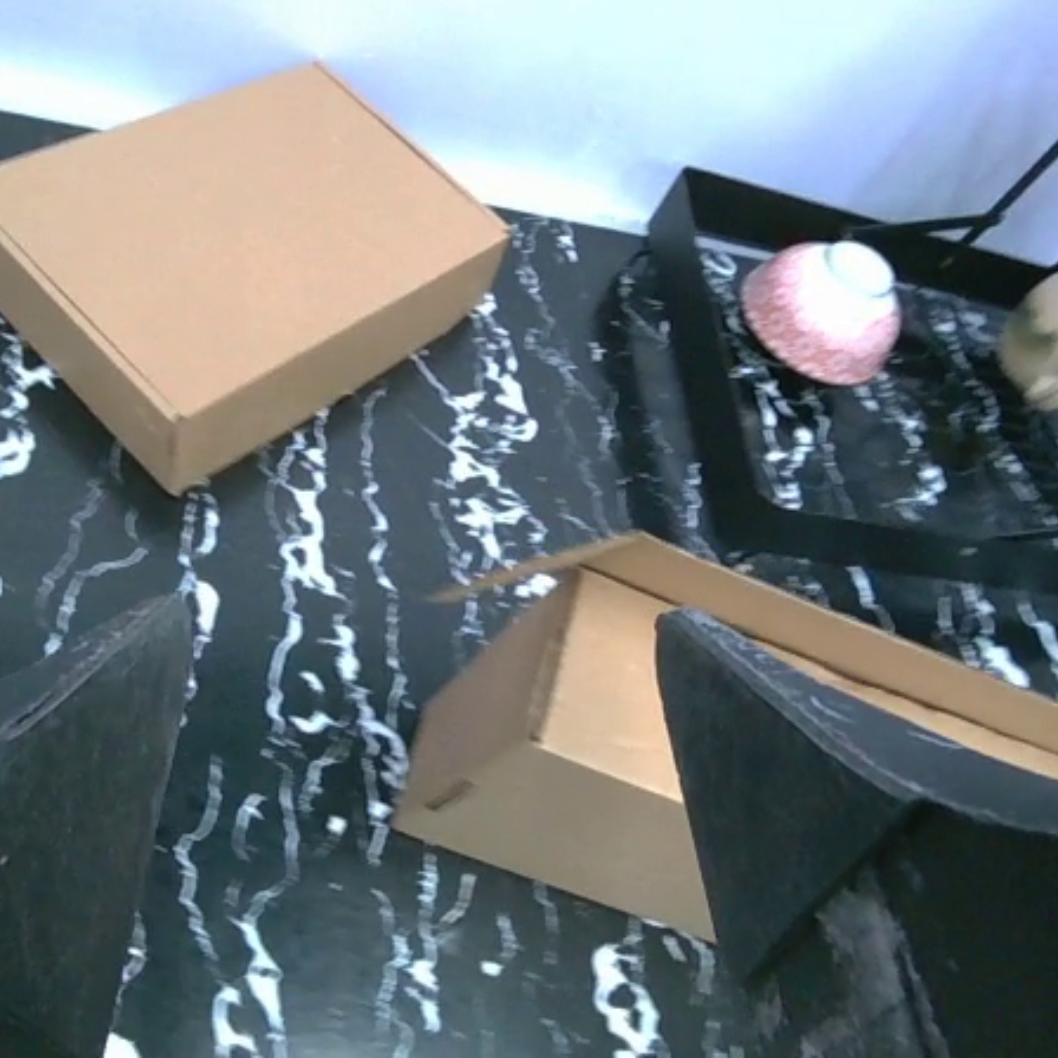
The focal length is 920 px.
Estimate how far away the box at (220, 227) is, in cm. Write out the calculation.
Real size ≈ 19.4 cm
Opposite edges: (152, 117), (328, 402)
Size in the image = sqrt((328 - 152)^2 + (402 - 117)^2) = 335 px
Distance from the camera = focal length * real size / size in the image = 920 * 19.4 / 335 = 53.3 cm
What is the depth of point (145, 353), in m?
0.44
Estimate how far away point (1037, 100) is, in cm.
67.1
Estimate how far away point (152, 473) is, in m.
0.47
